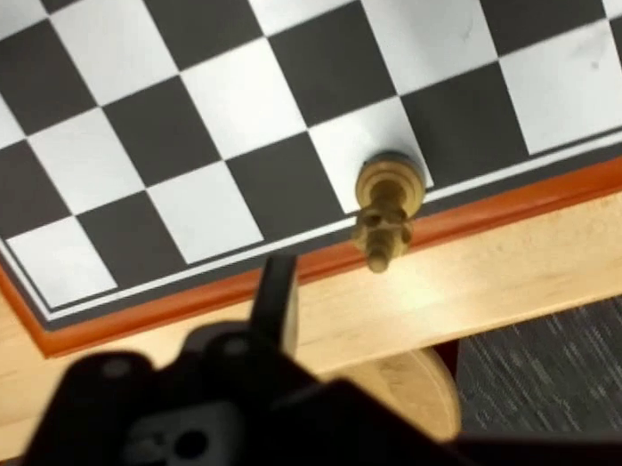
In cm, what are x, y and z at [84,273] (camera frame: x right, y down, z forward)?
(-11.0, 2.0, 33.1)

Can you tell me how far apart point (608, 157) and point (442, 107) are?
0.068 metres

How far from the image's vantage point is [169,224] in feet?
1.007

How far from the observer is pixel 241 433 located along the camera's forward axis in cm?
11.1

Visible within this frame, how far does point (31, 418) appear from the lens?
417 mm

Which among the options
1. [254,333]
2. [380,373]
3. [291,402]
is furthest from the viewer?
[380,373]

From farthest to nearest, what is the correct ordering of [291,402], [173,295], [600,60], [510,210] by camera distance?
[173,295]
[510,210]
[600,60]
[291,402]

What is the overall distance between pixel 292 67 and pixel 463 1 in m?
0.071

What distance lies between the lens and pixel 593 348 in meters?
1.376

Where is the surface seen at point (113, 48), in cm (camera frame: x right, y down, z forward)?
(-8.0, -7.6, 27.1)

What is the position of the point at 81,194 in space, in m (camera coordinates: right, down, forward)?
(-0.105, -0.018, 0.309)

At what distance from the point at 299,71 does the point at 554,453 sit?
198mm

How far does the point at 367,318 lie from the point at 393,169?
0.303 feet

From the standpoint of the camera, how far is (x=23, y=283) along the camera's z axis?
341mm

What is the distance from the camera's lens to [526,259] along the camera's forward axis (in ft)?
0.948

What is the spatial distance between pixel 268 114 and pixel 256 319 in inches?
6.21

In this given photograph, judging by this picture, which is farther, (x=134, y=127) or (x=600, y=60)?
(x=134, y=127)

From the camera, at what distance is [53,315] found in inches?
13.71

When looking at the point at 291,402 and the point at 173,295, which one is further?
the point at 173,295

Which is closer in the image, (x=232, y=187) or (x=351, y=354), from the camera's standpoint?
(x=232, y=187)

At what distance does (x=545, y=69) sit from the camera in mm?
236

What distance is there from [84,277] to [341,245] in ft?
0.429

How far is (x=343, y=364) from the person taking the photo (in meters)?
0.340
